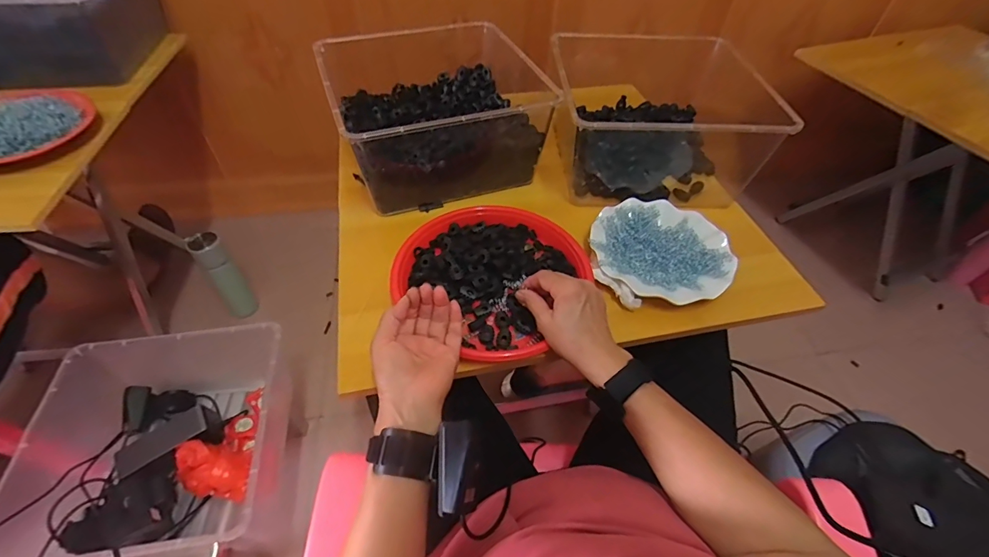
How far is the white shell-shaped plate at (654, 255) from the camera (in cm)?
58.1
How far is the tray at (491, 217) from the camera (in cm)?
55.7
